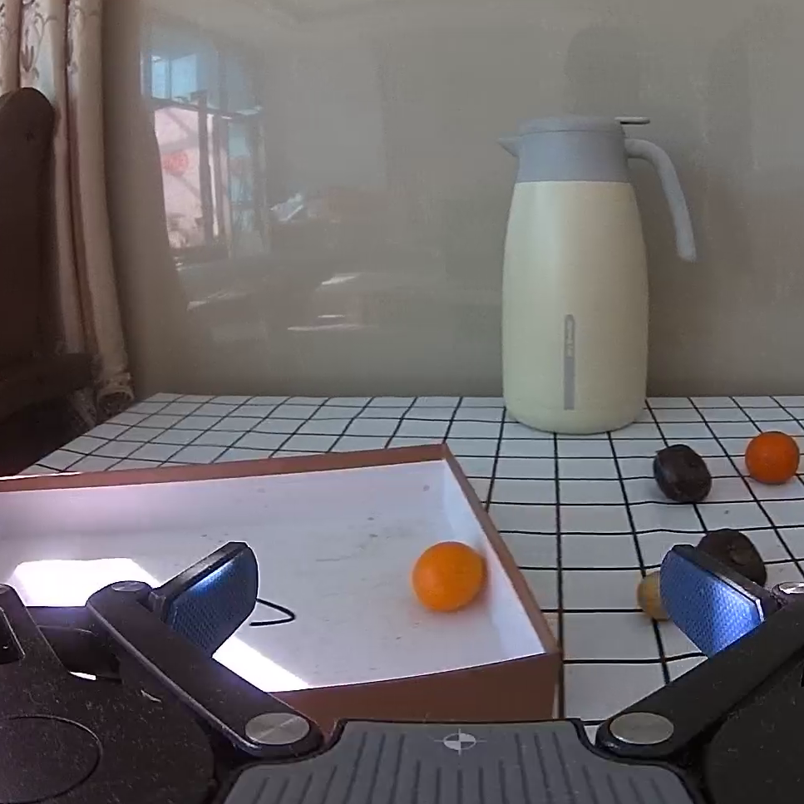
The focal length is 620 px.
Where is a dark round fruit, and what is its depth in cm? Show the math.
Location: (679, 469)
Edge pixels: (668, 446), (695, 502)
Apparent size = sqrt((695 - 668)**2 + (502 - 446)**2) = 62 px
True size ~ 4.2 cm
Depth = focal length * true size / apparent size = 620 * 4.2 / 62 = 42.0 cm
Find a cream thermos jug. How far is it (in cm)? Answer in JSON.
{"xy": [574, 262], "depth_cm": 48.9}
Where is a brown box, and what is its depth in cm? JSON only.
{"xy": [337, 529], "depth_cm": 37.7}
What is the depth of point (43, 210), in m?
0.605
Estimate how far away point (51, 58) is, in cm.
56.3
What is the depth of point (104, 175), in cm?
64.1
